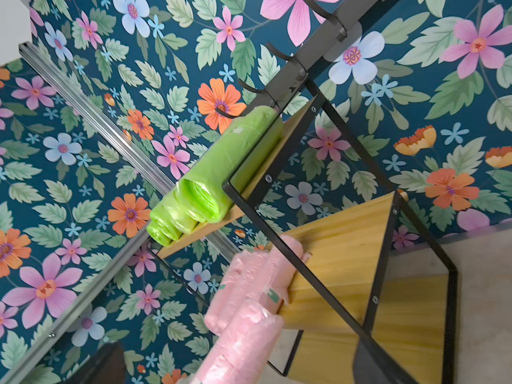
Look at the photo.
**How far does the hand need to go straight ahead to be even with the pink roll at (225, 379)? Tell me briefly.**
Approximately 8.3 centimeters.

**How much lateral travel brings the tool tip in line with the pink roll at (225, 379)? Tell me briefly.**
Around 0.7 centimeters left.

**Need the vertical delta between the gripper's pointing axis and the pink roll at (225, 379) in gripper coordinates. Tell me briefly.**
It's 14.4 centimeters down.

